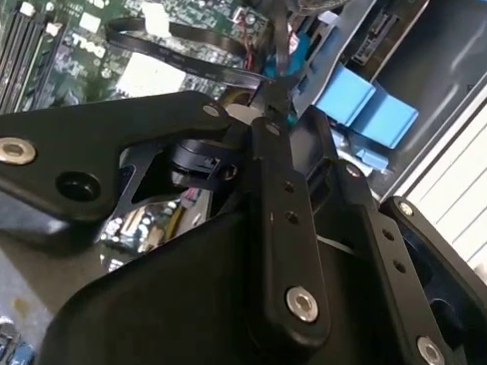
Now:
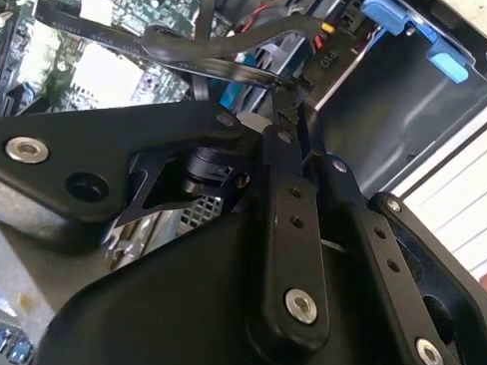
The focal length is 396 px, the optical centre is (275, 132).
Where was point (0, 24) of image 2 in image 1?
[54, 33]
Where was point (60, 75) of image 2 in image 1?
[103, 82]
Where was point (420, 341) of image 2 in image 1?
on the gripper
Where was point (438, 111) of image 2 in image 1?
[485, 47]
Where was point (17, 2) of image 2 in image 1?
[66, 13]
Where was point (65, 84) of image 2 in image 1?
[108, 91]
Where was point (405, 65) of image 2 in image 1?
[437, 29]
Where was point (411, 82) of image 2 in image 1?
[448, 38]
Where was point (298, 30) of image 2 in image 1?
out of view
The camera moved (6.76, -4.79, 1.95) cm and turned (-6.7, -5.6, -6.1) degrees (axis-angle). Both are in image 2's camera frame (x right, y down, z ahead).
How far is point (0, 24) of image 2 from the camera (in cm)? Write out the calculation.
Same point in image 1: (54, 33)
Lens distortion: small
Corrected for the turn = (54, 33) rotated by (6.7, 5.6, 6.1) degrees = (109, -33)
Parallax in x = 109 - 0 = 109 px
Pixels from centre = 109 - 275 = -166 px
Depth = (focal length · move right - pixels from centre · move ahead) / parallax = (396 · 6.76 - (-166) · 1.95) / 109 = (2676.96 - (-323.7)) / 109 = 3000.66 / 109 = 27.5 cm
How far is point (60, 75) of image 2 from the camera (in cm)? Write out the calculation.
Same point in image 1: (103, 82)
Lens distortion: small
Corrected for the turn = (103, 82) rotated by (6.7, 5.6, 6.1) degrees = (152, 21)
Parallax in x = 152 - 60 = 92 px
Pixels from centre = 152 - 275 = -123 px
Depth = (focal length · move right - pixels from centre · move ahead) / parallax = (396 · 6.76 - (-123) · 1.95) / 92 = (2676.96 - (-239.85)) / 92 = 2916.81 / 92 = 31.7 cm
